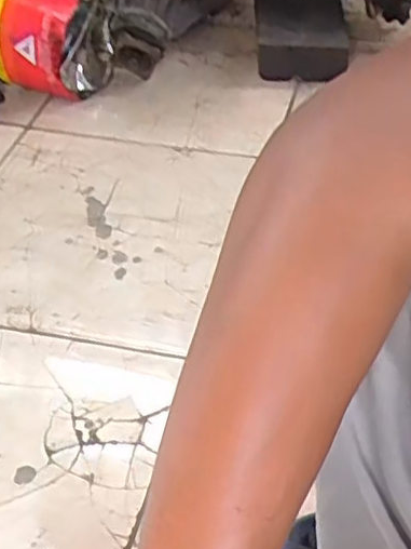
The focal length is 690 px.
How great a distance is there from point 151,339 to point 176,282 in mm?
90

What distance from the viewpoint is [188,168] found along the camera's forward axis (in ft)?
3.458

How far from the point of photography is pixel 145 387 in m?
0.782

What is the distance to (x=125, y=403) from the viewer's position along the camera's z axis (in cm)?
77.0

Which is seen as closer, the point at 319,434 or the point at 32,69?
the point at 319,434

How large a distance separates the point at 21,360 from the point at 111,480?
204 millimetres

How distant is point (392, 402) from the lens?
0.269 metres

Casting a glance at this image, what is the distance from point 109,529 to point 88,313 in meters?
0.295

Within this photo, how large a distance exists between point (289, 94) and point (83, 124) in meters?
0.329

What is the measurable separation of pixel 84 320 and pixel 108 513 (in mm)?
272

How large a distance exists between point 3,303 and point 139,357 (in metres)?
0.192

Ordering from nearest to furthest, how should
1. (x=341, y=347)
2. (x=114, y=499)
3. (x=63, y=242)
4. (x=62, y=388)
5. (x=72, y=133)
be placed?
1. (x=341, y=347)
2. (x=114, y=499)
3. (x=62, y=388)
4. (x=63, y=242)
5. (x=72, y=133)

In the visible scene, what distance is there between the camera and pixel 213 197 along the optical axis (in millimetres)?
1003

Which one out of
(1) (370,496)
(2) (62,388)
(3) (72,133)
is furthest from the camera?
(3) (72,133)

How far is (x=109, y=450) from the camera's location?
725 mm

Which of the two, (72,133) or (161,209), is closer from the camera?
(161,209)

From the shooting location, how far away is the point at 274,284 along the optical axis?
220 millimetres

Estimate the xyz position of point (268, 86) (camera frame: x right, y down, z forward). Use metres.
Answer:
(0.104, -0.297, 1.157)

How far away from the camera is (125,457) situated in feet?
2.340

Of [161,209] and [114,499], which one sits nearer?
[114,499]

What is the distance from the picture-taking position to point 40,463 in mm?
717

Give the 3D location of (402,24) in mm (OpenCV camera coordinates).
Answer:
(344, -428, 1233)

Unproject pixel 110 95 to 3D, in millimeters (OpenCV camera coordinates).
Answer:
(-148, -280, 1171)
